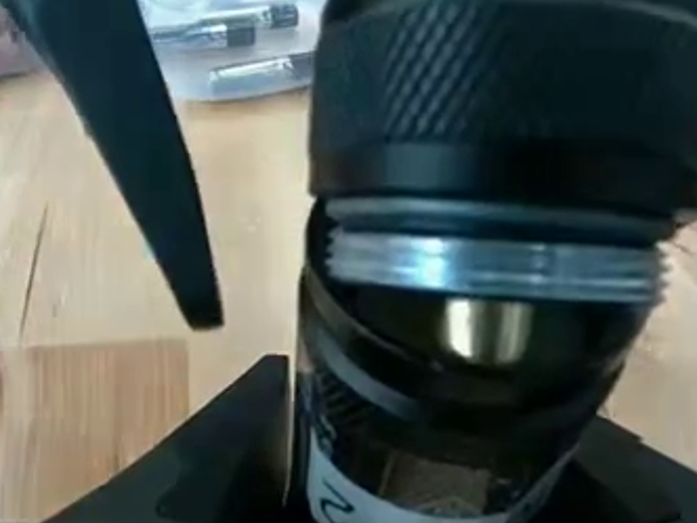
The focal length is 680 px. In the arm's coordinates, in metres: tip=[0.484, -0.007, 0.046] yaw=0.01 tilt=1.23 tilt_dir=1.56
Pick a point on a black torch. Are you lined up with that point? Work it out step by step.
Black torch: at (517, 55)
Where the gripper would land, going straight down: (359, 505)
Error right in the image ≈ 0.000 m
Error up in the image ≈ -0.029 m (measured parallel to the ground, though from here the point appears above the landing spot)
Image right, in the arm's axes = (cos(yaw), sin(yaw)) = (cos(0.01), sin(0.01)) = (1.000, 0.010)
Image up, in the arm's axes = (-sin(yaw), cos(yaw)) = (-0.010, 1.000)
Move = error right × image right + error up × image up = 0.000 × (1.000, 0.010) + (-0.029) × (-0.010, 1.000) = (0.000, -0.029) m
New position = tip + move = (0.484, -0.007) + (0.000, -0.029) = (0.484, -0.036) m
Distance to move = √(0.000² + (-0.029)²) = 0.029 m
Lined up (within 0.02 m)? 0.029 ≥ 0.02, so no
